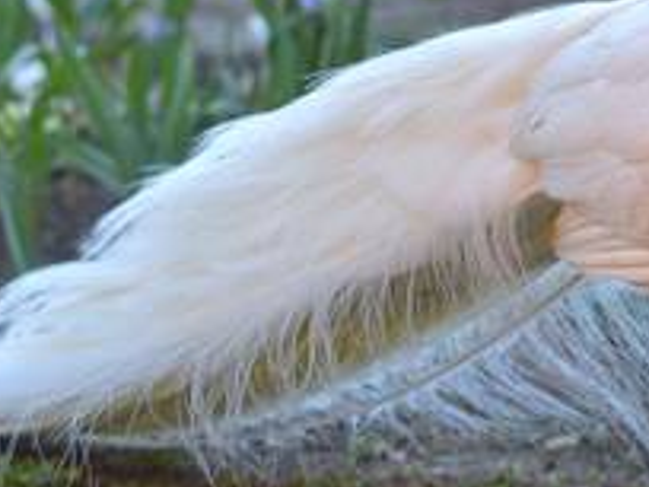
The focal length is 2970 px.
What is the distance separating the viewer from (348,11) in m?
4.67

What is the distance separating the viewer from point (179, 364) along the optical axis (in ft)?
11.8

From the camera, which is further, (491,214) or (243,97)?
(243,97)

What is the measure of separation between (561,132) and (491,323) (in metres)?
0.49

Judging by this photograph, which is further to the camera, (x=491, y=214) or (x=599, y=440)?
(x=599, y=440)

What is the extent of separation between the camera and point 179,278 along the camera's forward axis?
363cm

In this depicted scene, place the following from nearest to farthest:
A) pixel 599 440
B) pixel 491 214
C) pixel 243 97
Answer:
pixel 491 214
pixel 599 440
pixel 243 97

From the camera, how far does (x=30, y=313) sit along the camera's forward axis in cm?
377

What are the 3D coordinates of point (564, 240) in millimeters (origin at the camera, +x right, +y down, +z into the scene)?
(272, -3, 3369)

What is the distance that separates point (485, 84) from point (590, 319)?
0.50 metres

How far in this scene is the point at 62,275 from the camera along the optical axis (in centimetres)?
375

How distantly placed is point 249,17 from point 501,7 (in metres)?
0.85

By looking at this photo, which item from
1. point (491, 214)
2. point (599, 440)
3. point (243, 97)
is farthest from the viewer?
point (243, 97)

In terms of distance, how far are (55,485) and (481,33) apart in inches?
32.6

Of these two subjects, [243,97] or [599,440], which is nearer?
[599,440]

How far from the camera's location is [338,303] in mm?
3541

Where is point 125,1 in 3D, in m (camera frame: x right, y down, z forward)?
(-0.38, -0.46, 5.66)

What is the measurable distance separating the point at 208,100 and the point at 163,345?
138 centimetres

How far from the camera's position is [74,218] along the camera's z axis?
4.91 metres

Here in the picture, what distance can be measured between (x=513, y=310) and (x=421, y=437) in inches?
15.8

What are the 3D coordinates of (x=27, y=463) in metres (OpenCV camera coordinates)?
(-0.38, 0.28, 3.87)

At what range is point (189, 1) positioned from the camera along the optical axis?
492cm

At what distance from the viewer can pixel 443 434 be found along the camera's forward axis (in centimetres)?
404
